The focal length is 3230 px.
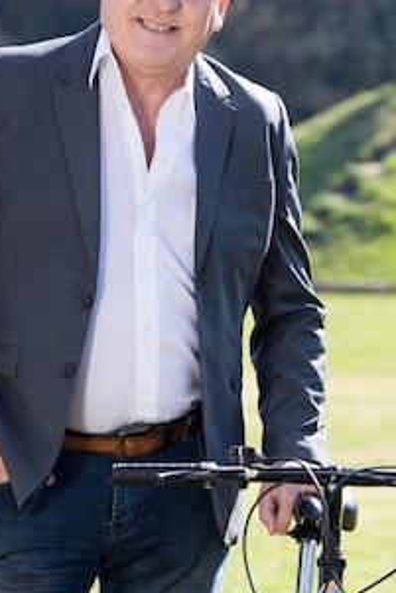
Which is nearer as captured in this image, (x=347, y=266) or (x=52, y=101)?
(x=52, y=101)

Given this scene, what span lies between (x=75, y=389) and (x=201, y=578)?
1.55ft

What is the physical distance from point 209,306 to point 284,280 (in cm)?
43

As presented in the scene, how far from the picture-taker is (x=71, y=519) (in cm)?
591

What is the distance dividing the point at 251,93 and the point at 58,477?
0.93 m

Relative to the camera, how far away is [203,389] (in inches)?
236

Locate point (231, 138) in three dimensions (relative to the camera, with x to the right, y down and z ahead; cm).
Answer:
(6, -31, 626)

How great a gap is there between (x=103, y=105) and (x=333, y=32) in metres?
57.0

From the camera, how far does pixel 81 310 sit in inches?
233

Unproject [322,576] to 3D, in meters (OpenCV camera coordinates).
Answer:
(0.20, 0.46, 5.32)

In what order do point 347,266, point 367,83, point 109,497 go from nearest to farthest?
point 109,497, point 347,266, point 367,83

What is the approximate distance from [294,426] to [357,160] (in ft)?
142

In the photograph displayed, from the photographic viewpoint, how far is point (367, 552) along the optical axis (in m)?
15.1

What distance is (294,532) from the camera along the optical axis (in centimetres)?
560

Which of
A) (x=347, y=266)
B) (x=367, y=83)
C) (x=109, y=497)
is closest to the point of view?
(x=109, y=497)

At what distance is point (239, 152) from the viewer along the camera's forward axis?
6267 mm

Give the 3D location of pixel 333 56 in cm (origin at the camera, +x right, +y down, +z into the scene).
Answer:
(261, -461, 6198)

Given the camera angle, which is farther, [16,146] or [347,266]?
[347,266]

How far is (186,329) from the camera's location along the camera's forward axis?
238 inches

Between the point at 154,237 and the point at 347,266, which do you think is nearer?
the point at 154,237

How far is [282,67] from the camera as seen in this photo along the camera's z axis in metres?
61.4

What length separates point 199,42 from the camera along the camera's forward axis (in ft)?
19.8

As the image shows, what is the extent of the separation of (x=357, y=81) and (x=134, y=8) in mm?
56575
